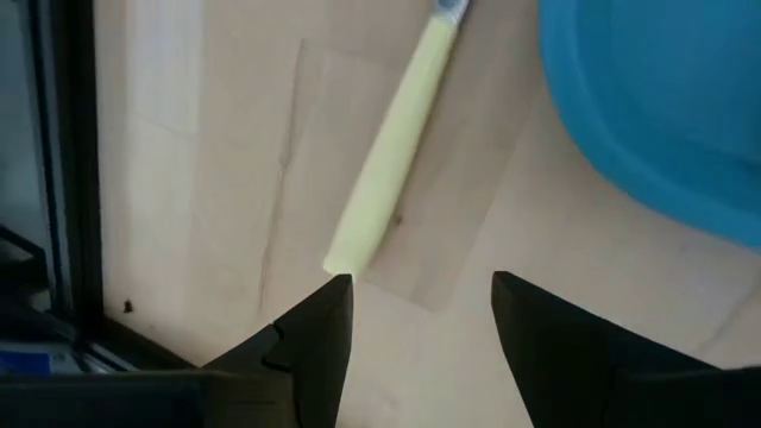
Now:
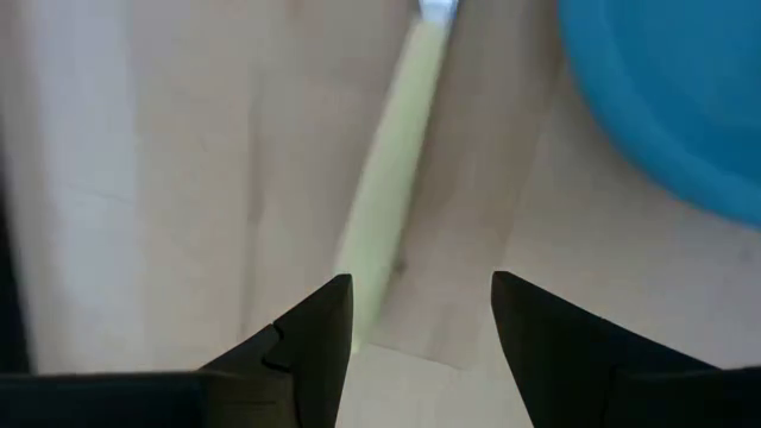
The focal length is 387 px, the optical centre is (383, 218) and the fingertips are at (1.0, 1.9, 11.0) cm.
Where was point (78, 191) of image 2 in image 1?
[150, 123]
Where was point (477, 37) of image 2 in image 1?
[481, 34]
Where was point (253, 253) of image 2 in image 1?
[281, 192]
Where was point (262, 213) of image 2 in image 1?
[291, 159]
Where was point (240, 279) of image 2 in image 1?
[268, 213]
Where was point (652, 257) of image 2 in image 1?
[607, 237]
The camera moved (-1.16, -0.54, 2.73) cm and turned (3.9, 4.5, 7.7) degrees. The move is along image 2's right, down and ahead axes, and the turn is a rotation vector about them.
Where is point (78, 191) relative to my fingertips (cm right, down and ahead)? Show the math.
Match in image 1: (150, 123)
Lens distortion: small
With the camera's turn undone = (150, 123) rotated by (-3.9, -4.5, -7.7) degrees = (100, 181)
Disparity in x = 100 − 78 = 22 px
Pixels from centre = 100 − 383 = -283 px
Depth = (focal length × move right − pixels from centre × move ahead) / disparity = (387 × (-1.16) − (-283) × 2.73) / 22 = (-448.92 − (-772.59)) / 22 = 323.67 / 22 = 14.7 cm
Right of the camera ≈ -11.8 cm
Down from the camera ≈ -1.0 cm
From the fingertips = (right, down, depth) − fingertips = (-11.8, -1.0, 14.7) − (1.0, 1.9, 11.0) = (-12.8, -2.9, 3.7) cm
Is that point where the fingertips would close? no
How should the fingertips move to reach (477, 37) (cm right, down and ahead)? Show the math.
Match in image 1: (481, 34)
Lens distortion: small
With the camera's turn undone = (481, 34) rotated by (-3.9, -4.5, -7.7) degrees = (424, 59)
Disparity in x = 424 − 477 = -53 px
Pixels from centre = 424 − 383 = 41 px
Depth = (focal length × move right − pixels from centre × move ahead) / disparity = (387 × (-1.16) − 41 × 2.73) / (-53) = (-448.92 − 111.93) / (-53) = -560.85 / (-53) = 10.6 cm
Right of the camera = (x − centre x) × depth / focal length = (477 − 383) × 10.6 / 387 = 2.6 cm
Down from the camera = (y − centre y) × depth / focal length = (37 − 218) × 10.6 / 387 = -5.0 cm
From the fingertips = (right, down, depth) − fingertips = (2.6, -5.0, 10.6) − (1.0, 1.9, 11.0) = (1.6, -6.9, -0.4) cm
Is that point where the fingertips would close? no
